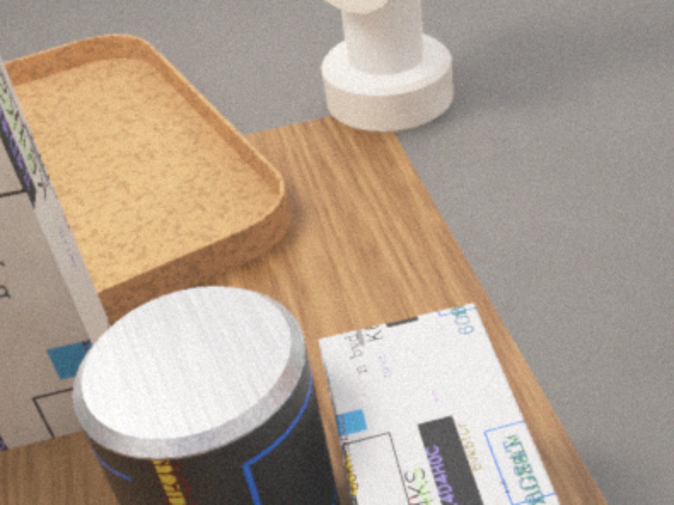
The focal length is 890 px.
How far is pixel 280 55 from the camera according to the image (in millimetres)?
693

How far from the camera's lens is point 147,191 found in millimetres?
569

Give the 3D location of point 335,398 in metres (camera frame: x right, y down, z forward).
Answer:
(0.000, 0.052, 0.324)

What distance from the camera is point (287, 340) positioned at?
0.998 feet

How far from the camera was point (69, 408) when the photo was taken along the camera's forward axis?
424 mm

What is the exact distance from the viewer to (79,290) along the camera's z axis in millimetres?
401

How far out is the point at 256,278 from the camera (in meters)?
0.50

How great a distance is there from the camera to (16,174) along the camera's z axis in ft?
1.14

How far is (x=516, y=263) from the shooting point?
0.48 m
